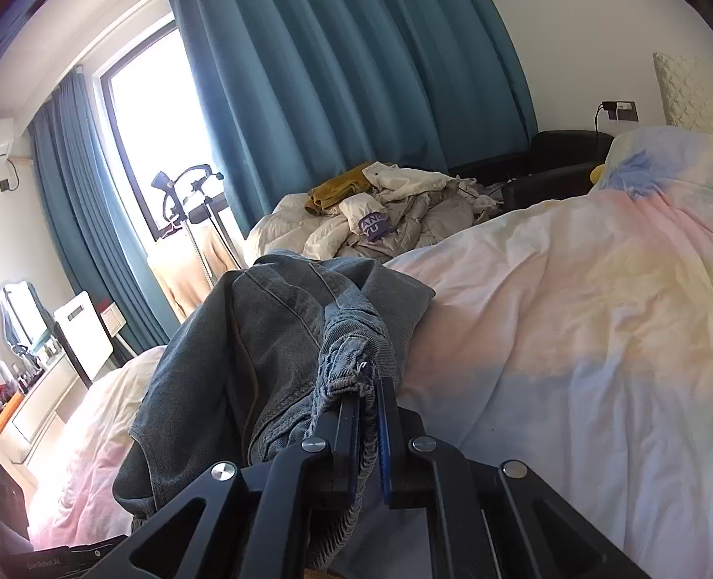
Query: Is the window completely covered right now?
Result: No, part of the window is uncovered and bright light is coming through.
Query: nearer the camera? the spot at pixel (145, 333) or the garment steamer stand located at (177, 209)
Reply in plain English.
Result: The nearer to the camera, of the spot at pixel (145, 333) and the garment steamer stand located at (177, 209), is the garment steamer stand located at (177, 209).
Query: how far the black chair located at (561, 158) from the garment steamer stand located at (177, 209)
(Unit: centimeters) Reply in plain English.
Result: The actual distance between the black chair located at (561, 158) and the garment steamer stand located at (177, 209) is close to 178.3 centimetres.
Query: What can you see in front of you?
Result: I see my black gripper at a denim garment on a bed with pastel-coloured bedding, in a bedroom with a heap of clothes, a bright window and blue curtains behind.
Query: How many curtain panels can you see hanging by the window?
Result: I can see two curtain panels.
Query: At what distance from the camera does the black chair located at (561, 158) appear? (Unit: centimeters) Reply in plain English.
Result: In this image, the depth of the black chair located at (561, 158) is roughly 111.2 centimetres.
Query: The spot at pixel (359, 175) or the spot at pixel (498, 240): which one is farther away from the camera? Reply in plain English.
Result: Of the spot at pixel (359, 175) and the spot at pixel (498, 240), the more remote from the camera is the spot at pixel (359, 175).
